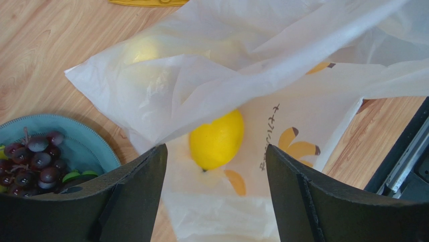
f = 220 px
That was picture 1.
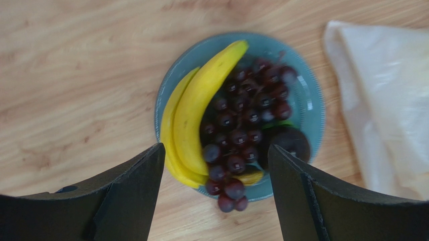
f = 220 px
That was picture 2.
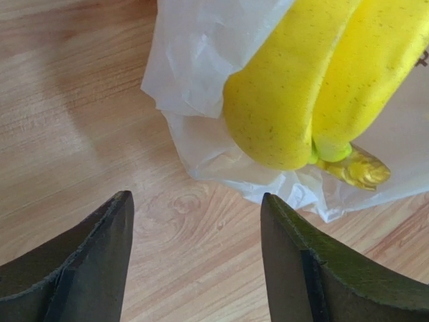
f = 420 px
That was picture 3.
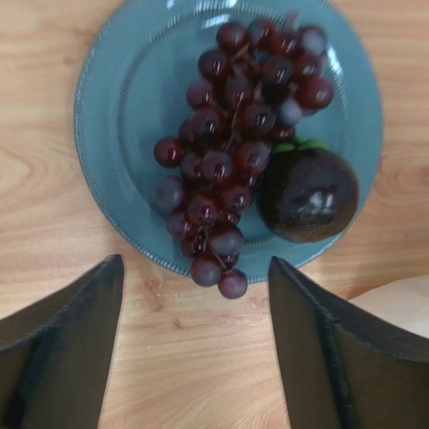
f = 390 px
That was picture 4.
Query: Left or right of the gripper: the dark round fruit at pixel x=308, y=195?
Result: right
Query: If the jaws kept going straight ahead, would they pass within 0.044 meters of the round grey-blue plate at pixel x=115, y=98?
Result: no
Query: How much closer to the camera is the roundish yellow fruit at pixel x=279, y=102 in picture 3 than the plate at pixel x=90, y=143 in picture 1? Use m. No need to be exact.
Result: 0.18 meters
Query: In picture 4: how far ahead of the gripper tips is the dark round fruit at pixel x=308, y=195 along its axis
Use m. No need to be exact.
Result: 0.08 meters
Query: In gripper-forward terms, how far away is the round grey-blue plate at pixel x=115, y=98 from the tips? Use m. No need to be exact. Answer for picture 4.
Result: 0.15 meters
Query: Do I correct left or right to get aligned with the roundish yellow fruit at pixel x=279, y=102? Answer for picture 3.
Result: right
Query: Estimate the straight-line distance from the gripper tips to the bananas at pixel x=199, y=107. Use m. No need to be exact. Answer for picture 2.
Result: 0.08 meters
